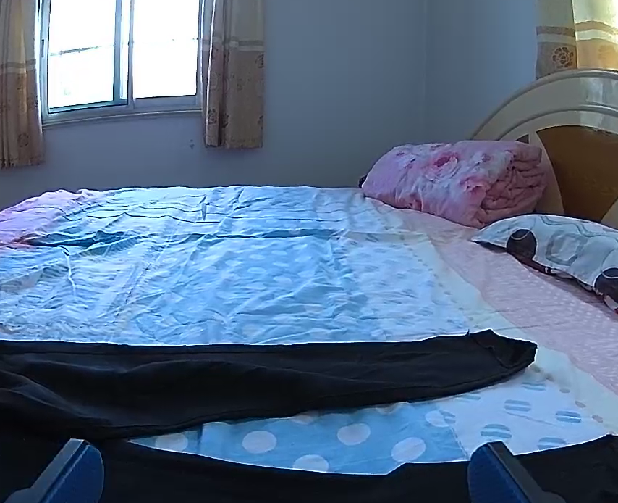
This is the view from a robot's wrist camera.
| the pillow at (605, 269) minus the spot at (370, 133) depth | -177.6 cm. |
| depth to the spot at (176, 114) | 231.2 cm. |
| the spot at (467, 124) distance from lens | 202.0 cm. |
